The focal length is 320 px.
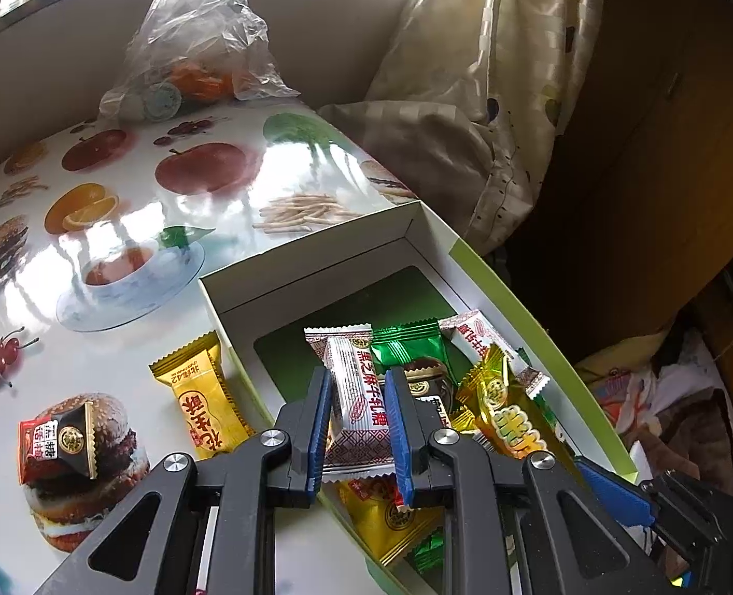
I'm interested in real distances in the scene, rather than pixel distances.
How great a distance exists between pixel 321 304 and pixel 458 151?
43.9 cm

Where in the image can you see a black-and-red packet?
(59, 436)

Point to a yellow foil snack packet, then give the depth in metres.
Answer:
(204, 397), 0.118 metres

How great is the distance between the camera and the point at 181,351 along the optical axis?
0.430ft

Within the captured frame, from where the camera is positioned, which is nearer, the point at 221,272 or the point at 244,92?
the point at 221,272

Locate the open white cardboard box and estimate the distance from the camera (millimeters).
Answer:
[305, 265], 175 millimeters

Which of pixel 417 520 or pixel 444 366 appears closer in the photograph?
pixel 417 520

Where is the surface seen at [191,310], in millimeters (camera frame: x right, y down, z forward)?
(-97, 7, 158)

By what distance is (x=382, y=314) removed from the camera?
185 mm

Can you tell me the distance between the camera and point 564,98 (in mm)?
389

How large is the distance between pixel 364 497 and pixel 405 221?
166 millimetres

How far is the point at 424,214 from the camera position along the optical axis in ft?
0.665

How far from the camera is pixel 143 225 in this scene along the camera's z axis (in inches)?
7.12

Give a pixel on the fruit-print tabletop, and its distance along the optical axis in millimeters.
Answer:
(113,239), 168 millimeters

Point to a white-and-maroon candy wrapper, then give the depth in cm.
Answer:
(357, 405), 10.7 cm

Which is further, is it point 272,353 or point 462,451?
point 272,353

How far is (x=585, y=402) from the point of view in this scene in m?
0.152

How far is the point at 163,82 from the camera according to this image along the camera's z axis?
235mm

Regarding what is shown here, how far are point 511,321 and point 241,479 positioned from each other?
0.171 m

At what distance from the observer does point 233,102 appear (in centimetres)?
30.9

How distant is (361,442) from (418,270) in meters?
0.135

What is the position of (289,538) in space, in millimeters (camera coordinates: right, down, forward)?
(-33, 107, 109)
